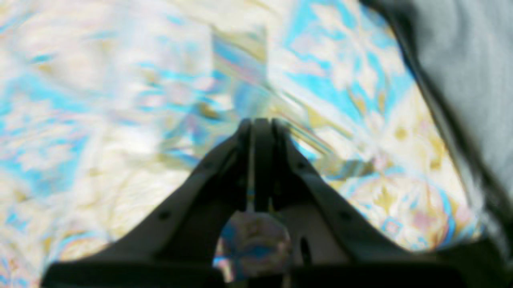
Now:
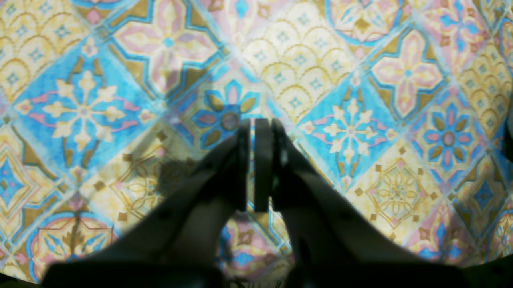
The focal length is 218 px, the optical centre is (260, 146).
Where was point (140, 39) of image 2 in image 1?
[47, 37]
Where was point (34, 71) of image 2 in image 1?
out of view
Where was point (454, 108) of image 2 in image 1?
out of view
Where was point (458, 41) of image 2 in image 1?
out of view
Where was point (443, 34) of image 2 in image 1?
out of view
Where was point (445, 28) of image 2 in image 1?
out of view
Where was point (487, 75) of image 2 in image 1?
out of view
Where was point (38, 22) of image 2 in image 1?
out of view
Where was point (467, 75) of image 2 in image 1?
out of view
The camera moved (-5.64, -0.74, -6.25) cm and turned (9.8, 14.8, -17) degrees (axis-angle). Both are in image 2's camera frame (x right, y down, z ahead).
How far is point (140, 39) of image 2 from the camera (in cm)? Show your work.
Same point in image 1: (47, 37)
Lens distortion: too large to triangulate
Estimated depth ≈ 18.8 cm
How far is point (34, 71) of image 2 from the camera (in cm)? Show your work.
Same point in image 1: out of view, so can't triangulate
Estimated depth ≈ 17.7 cm
